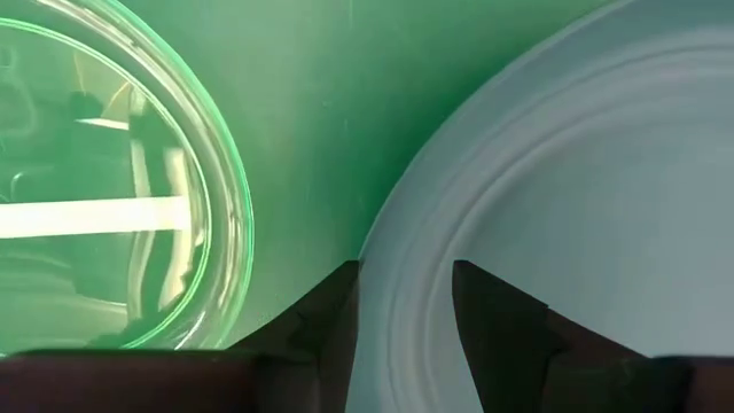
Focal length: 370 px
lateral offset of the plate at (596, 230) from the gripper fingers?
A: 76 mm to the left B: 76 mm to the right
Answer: B: 76 mm to the right
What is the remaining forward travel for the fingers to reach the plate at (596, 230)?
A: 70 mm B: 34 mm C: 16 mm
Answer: B: 34 mm
